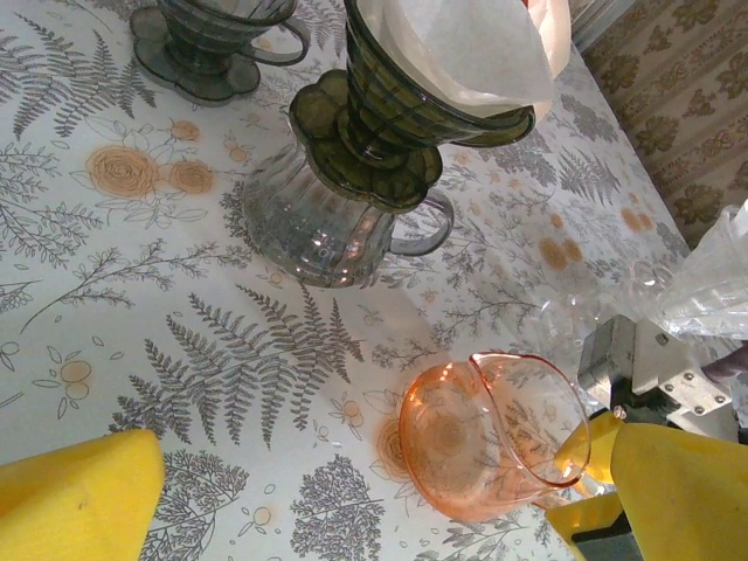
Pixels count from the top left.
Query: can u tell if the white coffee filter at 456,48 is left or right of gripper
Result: right
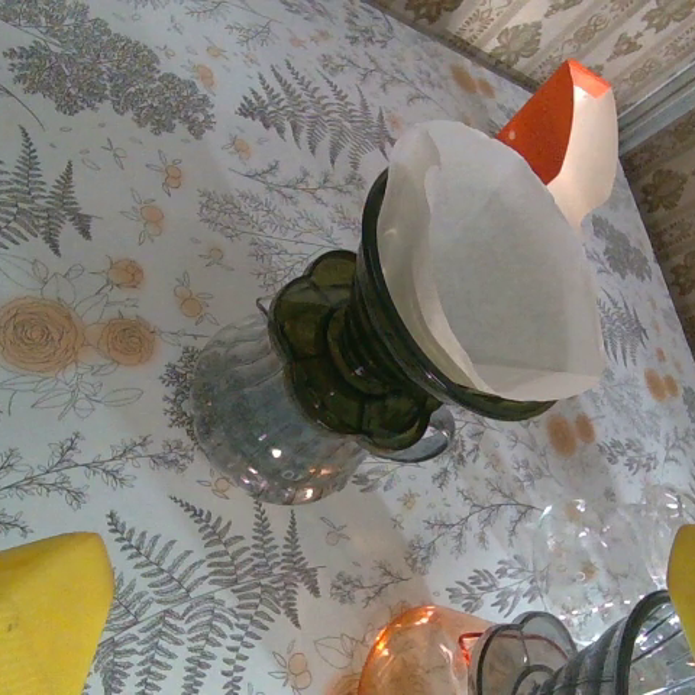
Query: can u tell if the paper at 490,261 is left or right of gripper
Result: right
